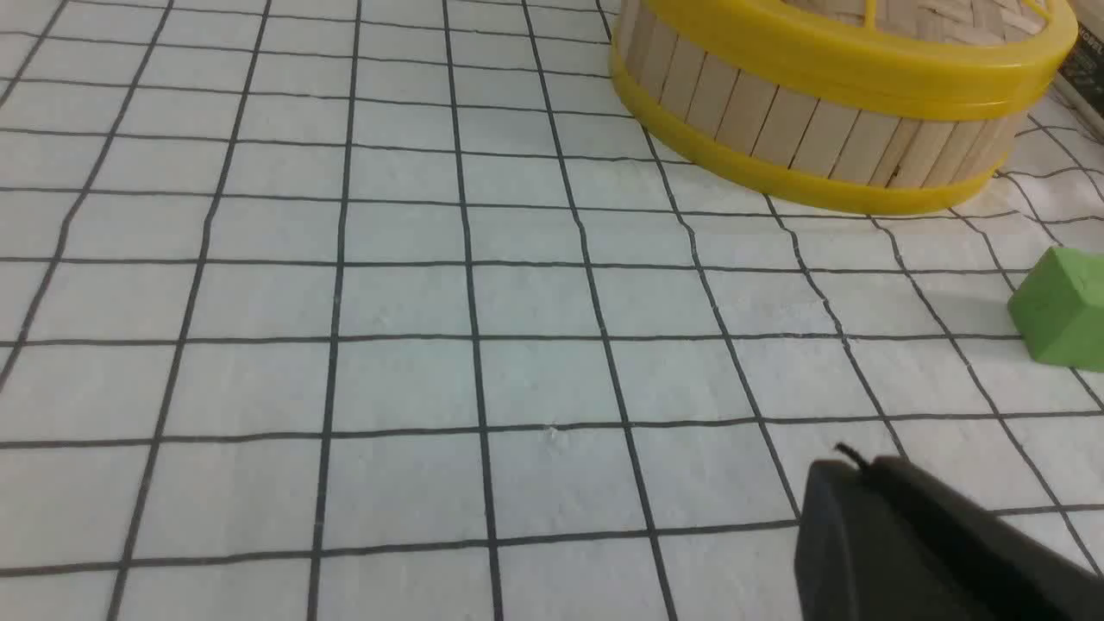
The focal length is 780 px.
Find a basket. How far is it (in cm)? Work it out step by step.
Pixel: (811, 129)
Edge pixels: (626, 107), (1031, 107)
Span in pixels = 1031 - 626 = 405 px
True span ~ 18.9 cm
Distance from the camera = focal length * true span / span in pixels = 780 * 18.9 / 405 = 36.4 cm
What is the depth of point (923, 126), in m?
0.34
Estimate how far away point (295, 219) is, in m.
0.31
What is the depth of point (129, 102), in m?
0.35
